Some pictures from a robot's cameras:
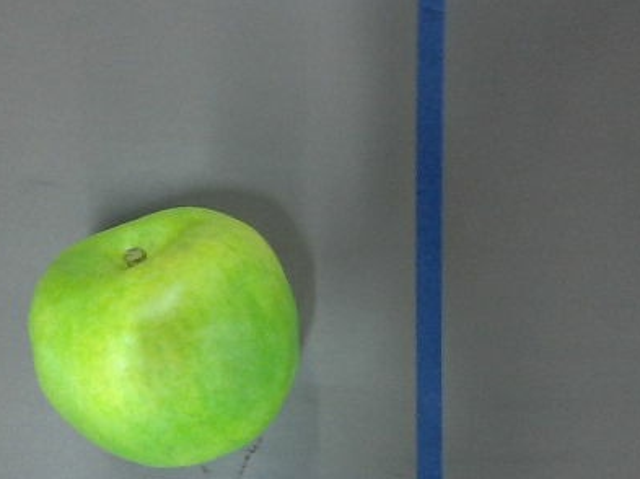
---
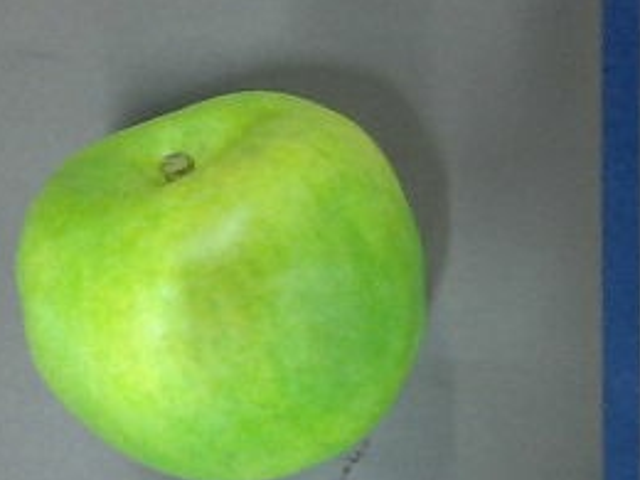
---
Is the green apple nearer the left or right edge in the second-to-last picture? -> left
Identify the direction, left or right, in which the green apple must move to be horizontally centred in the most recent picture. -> right
